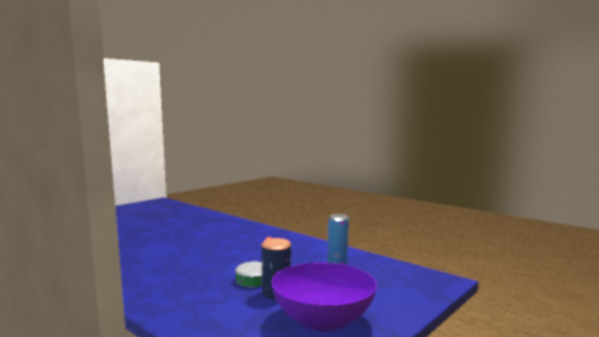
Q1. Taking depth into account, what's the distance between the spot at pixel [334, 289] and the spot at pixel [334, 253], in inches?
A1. 8 inches.

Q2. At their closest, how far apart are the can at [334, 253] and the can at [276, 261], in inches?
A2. 7 inches.

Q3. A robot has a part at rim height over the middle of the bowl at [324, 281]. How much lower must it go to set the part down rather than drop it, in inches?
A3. 3 inches.

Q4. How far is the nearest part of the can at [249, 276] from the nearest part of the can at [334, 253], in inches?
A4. 7 inches.

